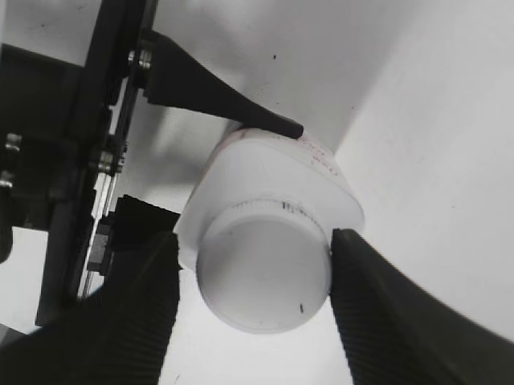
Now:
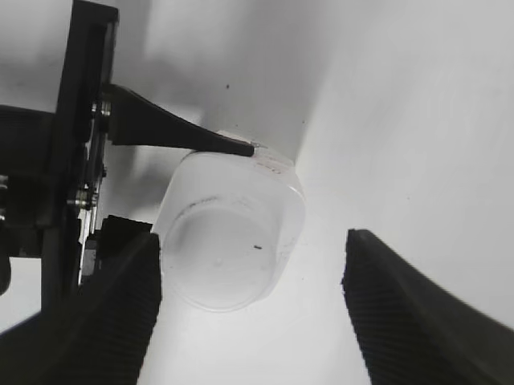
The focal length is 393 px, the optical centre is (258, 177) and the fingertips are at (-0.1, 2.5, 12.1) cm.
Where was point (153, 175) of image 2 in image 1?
[179, 150]
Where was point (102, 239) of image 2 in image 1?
[115, 223]
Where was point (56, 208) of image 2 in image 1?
[73, 180]
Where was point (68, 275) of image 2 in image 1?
[75, 253]
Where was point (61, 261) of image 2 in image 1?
[70, 239]
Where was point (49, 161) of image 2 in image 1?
[70, 124]
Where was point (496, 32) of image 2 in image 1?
out of view
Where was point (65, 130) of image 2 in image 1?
[94, 83]
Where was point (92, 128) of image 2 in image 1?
[123, 87]
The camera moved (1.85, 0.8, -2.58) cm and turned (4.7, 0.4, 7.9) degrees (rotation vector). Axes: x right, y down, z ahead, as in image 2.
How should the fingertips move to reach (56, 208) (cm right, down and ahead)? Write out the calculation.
Match in image 1: (73, 180)
Lens distortion: small
With the camera's turn undone = (73, 180) rotated by (-4.7, -0.4, -7.9) degrees = (73, 238)
Shift in y = 238 − 208 = 30 px
Pixels from centre = 238 − 177 = 61 px
Depth = (focal length × move down − pixels from centre × move ahead) / shift = (393 × 0.8 − 61 × (-2.58)) / 30 = (314.4 − (-157.38)) / 30 = 471.78 / 30 = 15.7 cm
Right of the camera = (x − centre x) × depth / focal length = (56 − 258) × 15.7 / 393 = -8.1 cm
Down from the camera = (y − centre y) × depth / focal length = (208 − 177) × 15.7 / 393 = 1.2 cm
Offset = (right, down, depth) − fingertips = (-8.1, 1.2, 15.7) − (-0.1, 2.5, 12.1) = (-8.0, -1.3, 3.6) cm
Between the fingers? no
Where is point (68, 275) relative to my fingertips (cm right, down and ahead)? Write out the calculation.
Match in image 1: (75, 253)
Lens distortion: small
With the camera's turn undone = (75, 253) rotated by (-4.7, -0.4, -7.9) degrees = (82, 313)
Shift in y = 313 − 275 = 38 px
Pixels from centre = 313 − 177 = 136 px
Depth = (focal length × move down − pixels from centre × move ahead) / shift = (393 × 0.8 − 136 × (-2.58)) / 38 = (314.4 − (-350.88)) / 38 = 665.28 / 38 = 17.5 cm
Right of the camera = (x − centre x) × depth / focal length = (68 − 258) × 17.5 / 393 = -8.5 cm
Down from the camera = (y − centre y) × depth / focal length = (275 − 177) × 17.5 / 393 = 4.4 cm
Offset = (right, down, depth) − fingertips = (-8.5, 4.4, 17.5) − (-0.1, 2.5, 12.1) = (-8.4, 1.9, 5.4) cm
Between the fingers? no
